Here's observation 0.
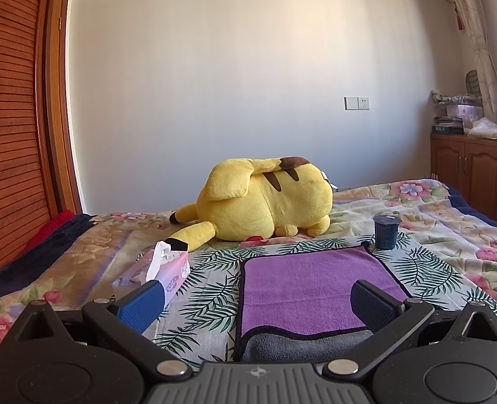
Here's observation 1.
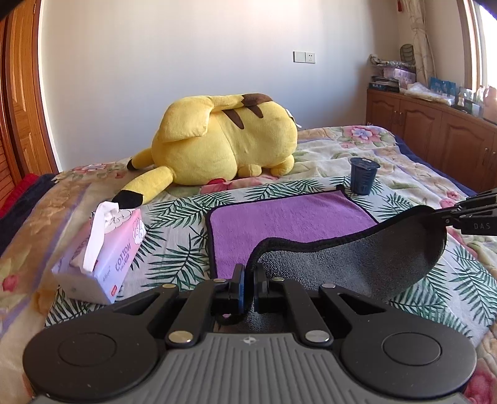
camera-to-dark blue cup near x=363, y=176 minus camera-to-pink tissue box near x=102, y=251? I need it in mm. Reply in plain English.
Close to 189 mm.
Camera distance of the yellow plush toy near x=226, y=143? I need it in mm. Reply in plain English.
542 mm, roughly.
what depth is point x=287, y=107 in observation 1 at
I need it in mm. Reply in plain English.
Around 1530 mm.
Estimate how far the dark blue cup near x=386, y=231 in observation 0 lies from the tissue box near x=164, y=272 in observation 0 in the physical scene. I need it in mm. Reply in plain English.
roughly 473 mm
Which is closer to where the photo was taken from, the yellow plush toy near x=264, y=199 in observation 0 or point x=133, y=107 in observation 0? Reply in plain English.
The yellow plush toy near x=264, y=199 in observation 0.
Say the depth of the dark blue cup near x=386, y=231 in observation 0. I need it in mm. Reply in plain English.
595 mm, roughly.
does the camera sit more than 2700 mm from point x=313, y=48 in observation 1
No.
